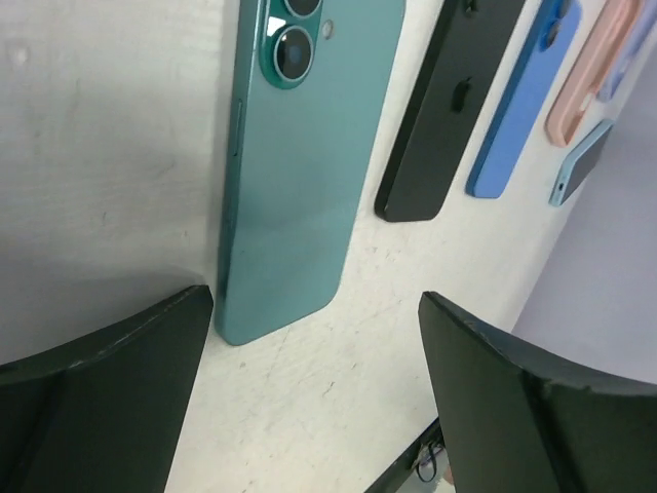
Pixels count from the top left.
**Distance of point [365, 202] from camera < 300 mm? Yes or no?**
yes

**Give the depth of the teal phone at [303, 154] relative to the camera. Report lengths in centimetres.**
The camera is 15.0 cm from the teal phone at [303, 154].

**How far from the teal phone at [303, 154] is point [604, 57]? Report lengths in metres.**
They're about 0.403 m apart.

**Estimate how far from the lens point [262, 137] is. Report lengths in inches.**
Estimated at 5.2 in.

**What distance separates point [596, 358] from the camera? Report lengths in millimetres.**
That's 776 mm.

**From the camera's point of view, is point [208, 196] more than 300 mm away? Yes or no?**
no

